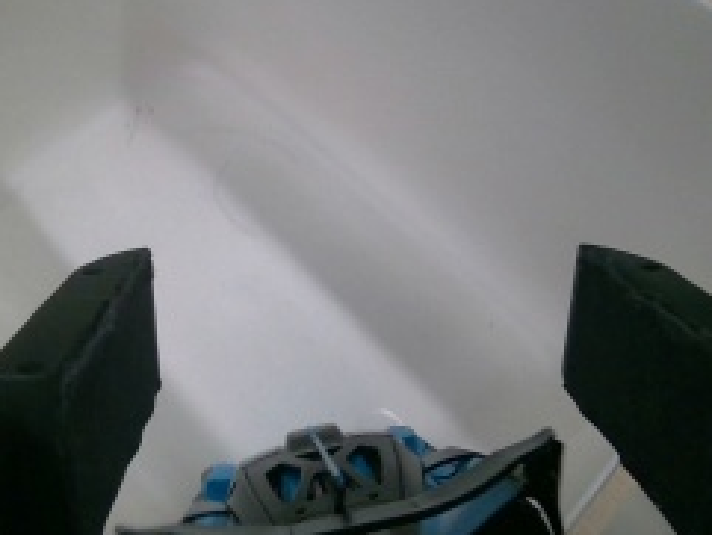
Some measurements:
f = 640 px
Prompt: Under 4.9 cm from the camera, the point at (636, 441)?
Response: nope

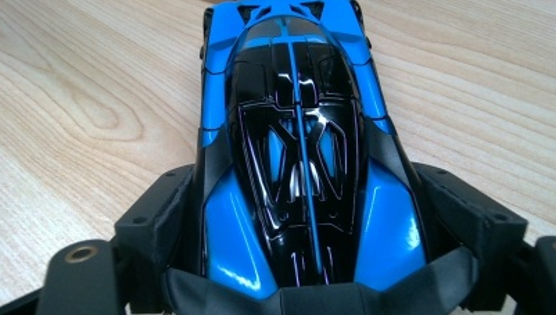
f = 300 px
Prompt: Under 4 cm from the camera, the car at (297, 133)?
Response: nope

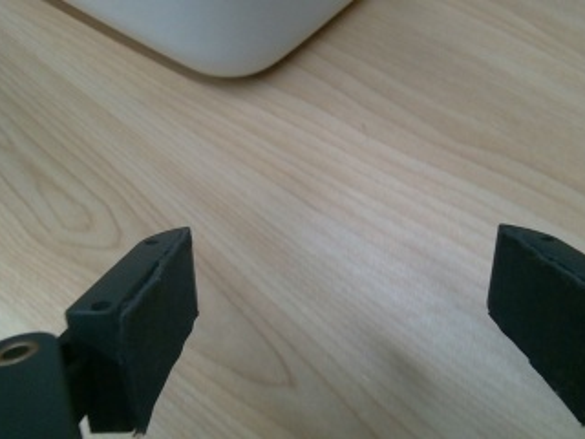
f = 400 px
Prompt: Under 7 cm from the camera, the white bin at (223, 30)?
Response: nope

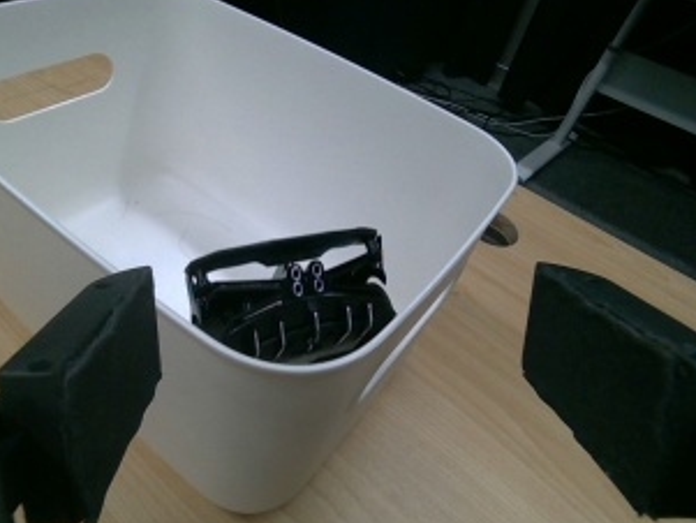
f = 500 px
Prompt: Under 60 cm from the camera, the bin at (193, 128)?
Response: yep

